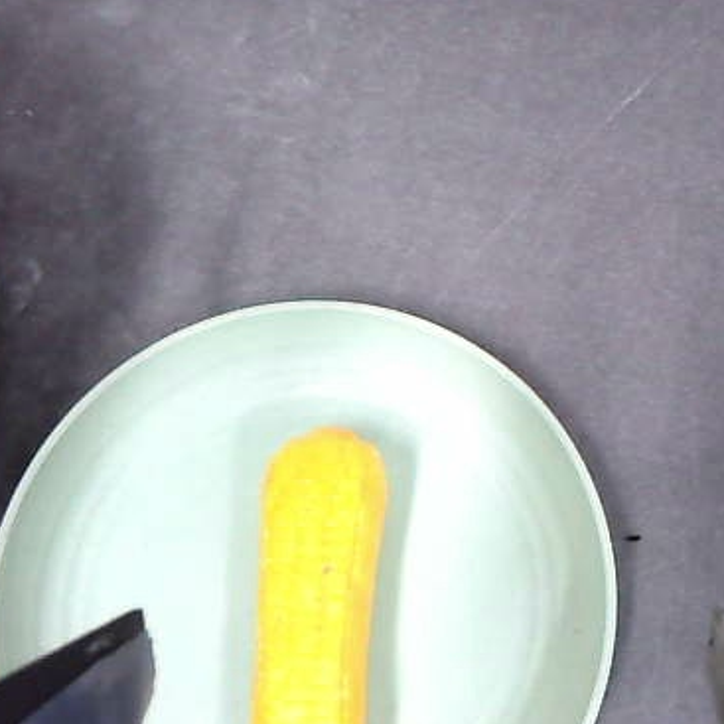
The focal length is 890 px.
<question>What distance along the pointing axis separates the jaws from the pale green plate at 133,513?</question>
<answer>About 16.7 cm.</answer>
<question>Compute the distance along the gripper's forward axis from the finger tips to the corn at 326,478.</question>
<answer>About 14.2 cm.</answer>
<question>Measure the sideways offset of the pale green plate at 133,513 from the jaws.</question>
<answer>10.4 cm to the left.</answer>
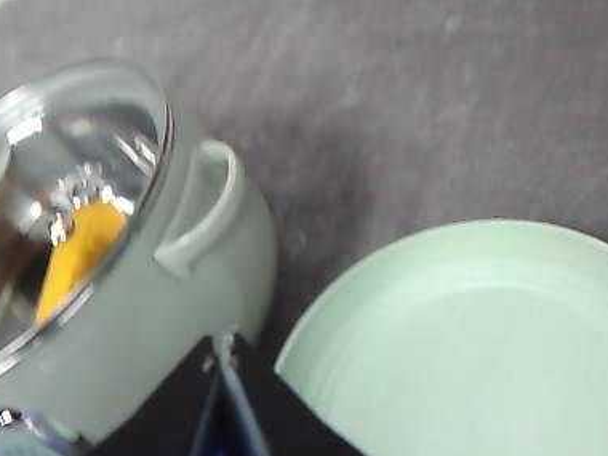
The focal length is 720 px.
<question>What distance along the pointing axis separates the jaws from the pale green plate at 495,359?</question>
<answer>About 18.3 cm.</answer>
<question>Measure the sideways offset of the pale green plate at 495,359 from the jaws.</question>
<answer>13.1 cm to the right.</answer>
